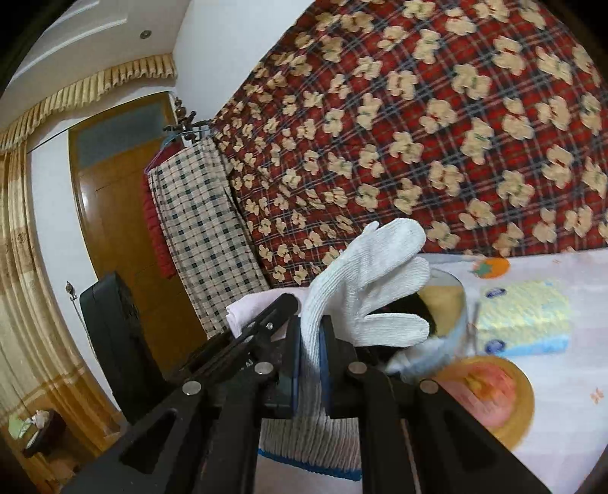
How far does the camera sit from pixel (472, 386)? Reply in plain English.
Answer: Looking through the camera, pixel (472, 386) is about 5.5 inches away.
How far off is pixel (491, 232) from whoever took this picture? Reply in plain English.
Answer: From the viewpoint of this photo, pixel (491, 232) is 14.1 inches away.
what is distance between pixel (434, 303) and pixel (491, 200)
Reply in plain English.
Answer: The straight-line distance between pixel (434, 303) and pixel (491, 200) is 10.6 inches.
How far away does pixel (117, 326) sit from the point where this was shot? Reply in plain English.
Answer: The depth at pixel (117, 326) is 3.5 inches.
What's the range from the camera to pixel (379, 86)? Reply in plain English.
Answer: The distance between the lens and pixel (379, 86) is 14.7 inches.
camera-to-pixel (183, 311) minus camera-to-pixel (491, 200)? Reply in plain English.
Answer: The difference in camera distance, pixel (183, 311) minus pixel (491, 200), is 38.0 inches.
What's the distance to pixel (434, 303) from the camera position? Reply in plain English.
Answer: The camera is separated from pixel (434, 303) by 9.7 inches.
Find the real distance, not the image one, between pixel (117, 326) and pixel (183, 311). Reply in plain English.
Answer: The straight-line distance between pixel (117, 326) and pixel (183, 311) is 55.3 inches.
